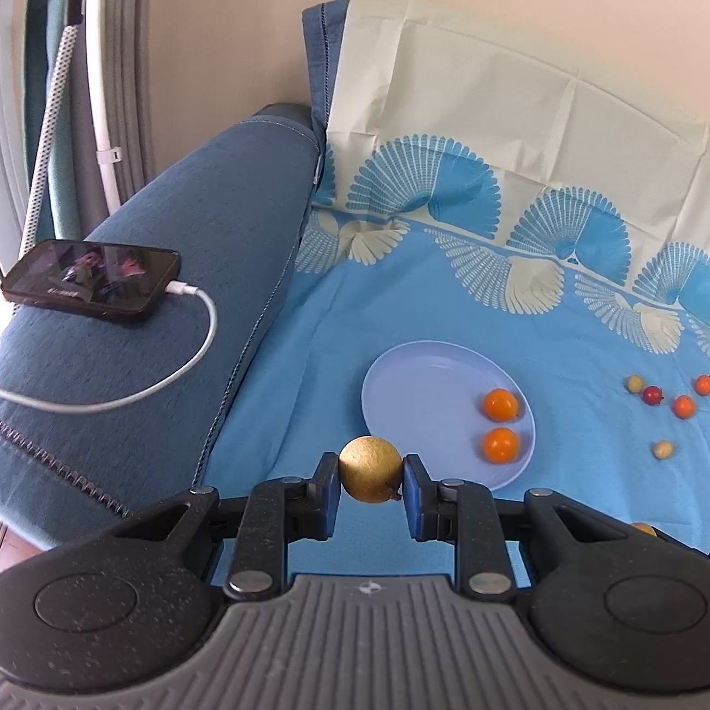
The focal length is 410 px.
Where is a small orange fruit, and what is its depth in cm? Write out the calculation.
Location: (501, 444)
Edges: (501, 427), (501, 463)
Size in the image = 463 - 427 = 36 px
Real size ≈ 3.6 cm
Distance = focal length * real size / size in the image = 410 * 3.6 / 36 = 41.0 cm
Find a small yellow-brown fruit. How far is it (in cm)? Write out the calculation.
Location: (371, 464)
Edges: (370, 436), (370, 502)
Size in the image = 502 - 436 = 66 px
Real size ≈ 2.2 cm
Distance = focal length * real size / size in the image = 410 * 2.2 / 66 = 13.7 cm
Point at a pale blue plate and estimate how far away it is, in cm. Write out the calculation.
Location: (422, 395)
Edges: (378, 358), (525, 466)
Size in the image = sqrt((525 - 378)^2 + (466 - 358)^2) = 182 px
Real size ≈ 19.2 cm
Distance = focal length * real size / size in the image = 410 * 19.2 / 182 = 43.3 cm
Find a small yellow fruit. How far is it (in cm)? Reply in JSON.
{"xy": [634, 383], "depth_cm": 50.4}
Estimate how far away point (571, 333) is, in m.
0.570
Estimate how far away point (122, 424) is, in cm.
20.9
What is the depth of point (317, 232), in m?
0.609
